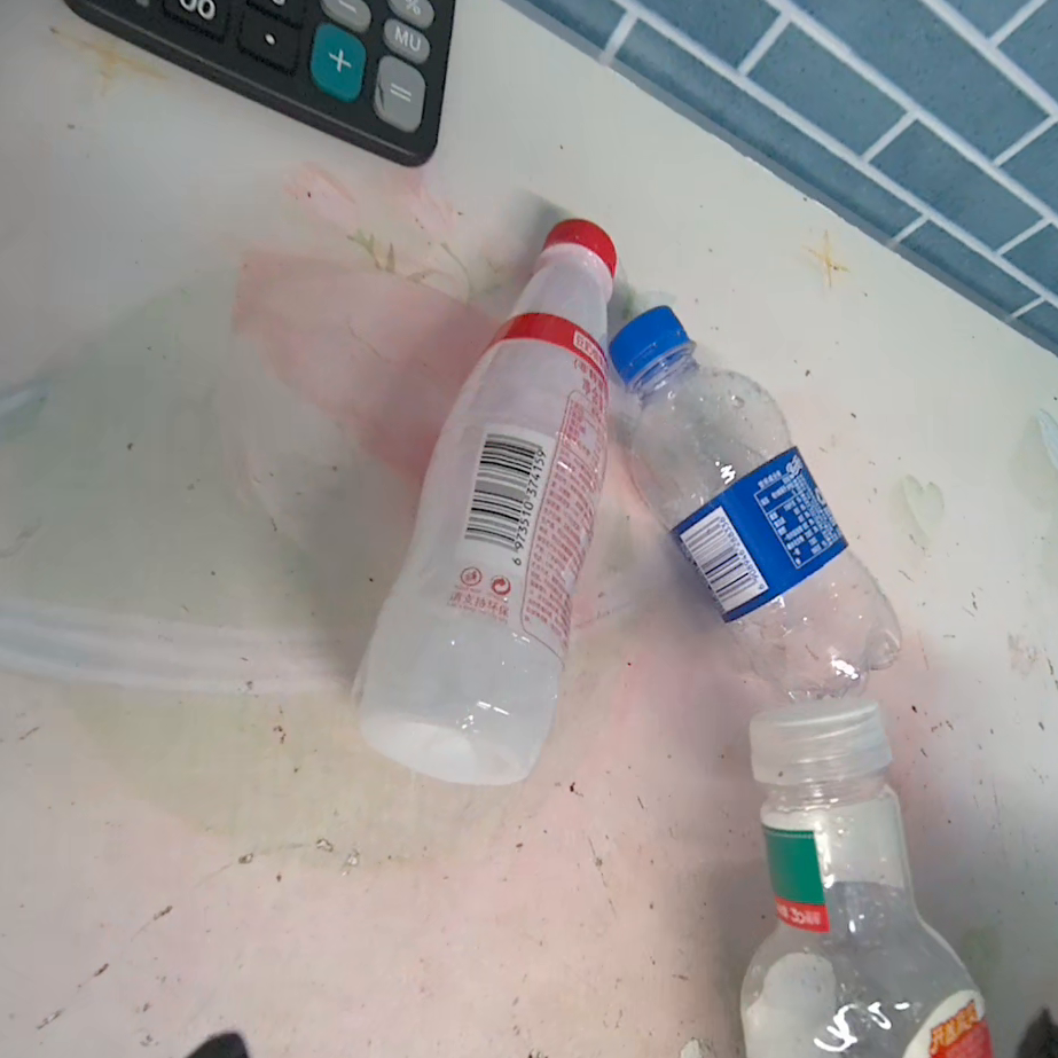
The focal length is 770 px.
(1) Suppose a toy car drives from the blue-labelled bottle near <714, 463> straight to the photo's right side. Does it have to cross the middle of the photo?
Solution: No
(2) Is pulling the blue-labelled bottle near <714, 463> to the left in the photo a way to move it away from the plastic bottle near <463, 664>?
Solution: No
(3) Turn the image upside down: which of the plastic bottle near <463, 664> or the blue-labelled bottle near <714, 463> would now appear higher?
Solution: The plastic bottle
